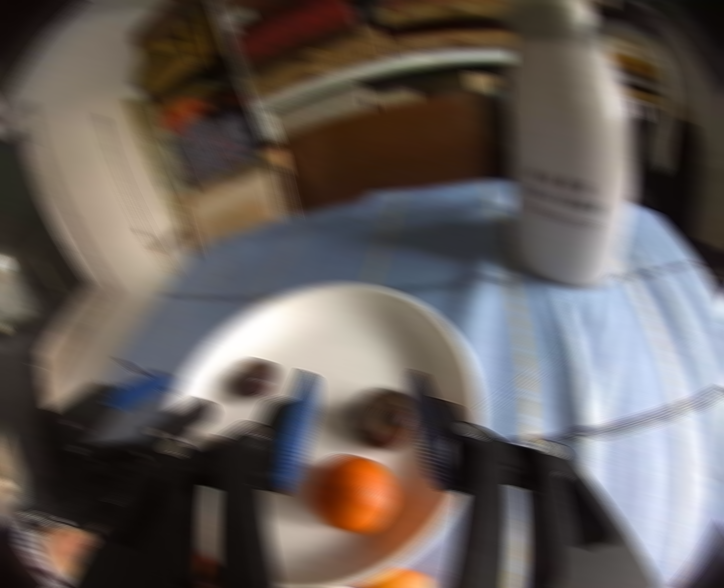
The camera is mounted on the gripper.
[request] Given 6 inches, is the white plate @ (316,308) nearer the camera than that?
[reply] no
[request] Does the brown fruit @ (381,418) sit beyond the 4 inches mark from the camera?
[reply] yes
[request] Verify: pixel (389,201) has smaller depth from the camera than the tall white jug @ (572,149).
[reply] no
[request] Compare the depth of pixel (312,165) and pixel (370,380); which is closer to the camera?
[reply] Pixel (370,380) sits closer.
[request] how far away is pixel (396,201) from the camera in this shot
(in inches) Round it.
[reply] It's 18 inches away.
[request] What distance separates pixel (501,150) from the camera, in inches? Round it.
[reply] Its depth is about 31 inches.
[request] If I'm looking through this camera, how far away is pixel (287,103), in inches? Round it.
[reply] The depth is 33 inches.
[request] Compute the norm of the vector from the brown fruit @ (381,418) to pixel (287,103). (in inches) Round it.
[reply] Roughly 45 inches.
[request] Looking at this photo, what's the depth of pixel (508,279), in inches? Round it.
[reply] Maybe 10 inches.
